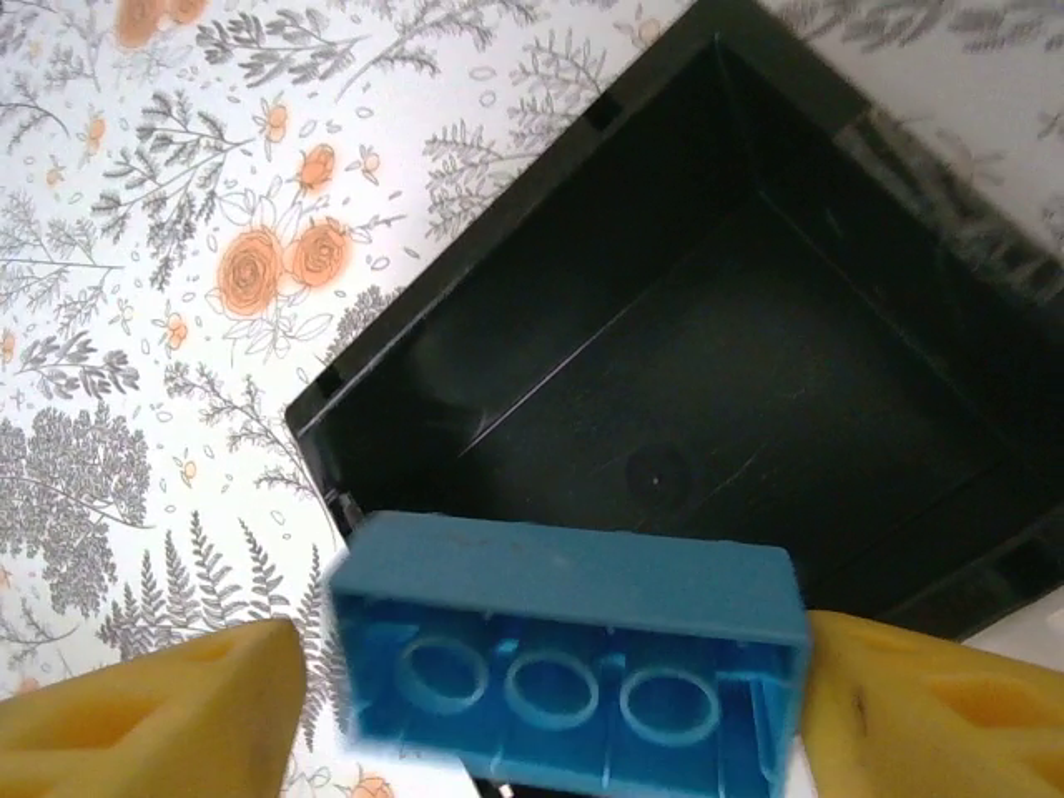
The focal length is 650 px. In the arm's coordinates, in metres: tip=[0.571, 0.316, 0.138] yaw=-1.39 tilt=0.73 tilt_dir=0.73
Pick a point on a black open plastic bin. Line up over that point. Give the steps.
Black open plastic bin: at (549, 283)
Spot straight below the gripper: (545, 645)
Error right in the image ≈ -0.024 m
Error up in the image ≈ 0.076 m
Image right, in the arm's axes = (cos(yaw), sin(yaw)) = (cos(-1.39), sin(-1.39)) = (0.180, -0.984)
Image up, in the arm's axes = (-sin(yaw), cos(yaw)) = (0.984, 0.180)
Move = error right × image right + error up × image up = -0.024 × (0.180, -0.984) + 0.076 × (0.984, 0.180) = (0.070, 0.037) m
New position = tip + move = (0.571, 0.316) + (0.070, 0.037) = (0.641, 0.353) m
Length of the move = √(0.070² + 0.037²) = 0.079 m
Lined up to begin with (within 0.02 m)? 0.079 ≥ 0.02, so no
